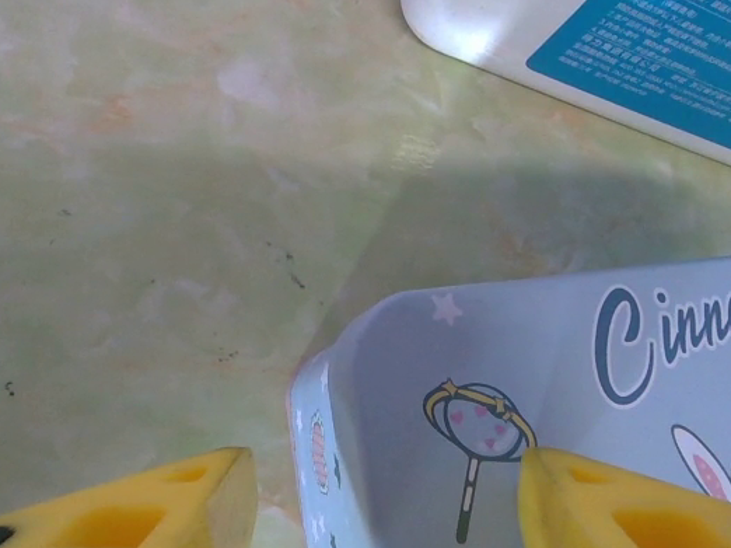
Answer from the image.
Q1. Roughly how far is the spot at pixel [116, 177] from the spot at pixel [574, 140] in the actual scene in mm? Roughly is fine.
A1. 172

Q2. Roughly how far is the spot at pixel [79, 261] from the spot at pixel [247, 358] in the actual scene in mm? Roughly is fine.
A2. 53

Q3. Roughly how far is the spot at pixel [296, 103] from the spot at pixel [615, 349] in the actual scene in mm? Roughly is fine.
A3. 131

Q4. Depth reading at the spot at pixel [615, 349] in mm? Roughly is fine.
A4. 108

Q5. which of the spot at pixel [198, 459] and the spot at pixel [296, 103] does the camera see from farther away
A5. spot at pixel [296, 103]

Q6. Is the spot at pixel [247, 358] or is the spot at pixel [574, 140] the farther one from the camera?
A6. spot at pixel [574, 140]

Q7. Camera-to-spot at pixel [116, 177] range in mm? Roughly is fine.
A7. 162

Q8. Tell me the distance from the viewpoint to the spot at pixel [79, 261]. Report lengths in mm. Roughly is fine.
A8. 153

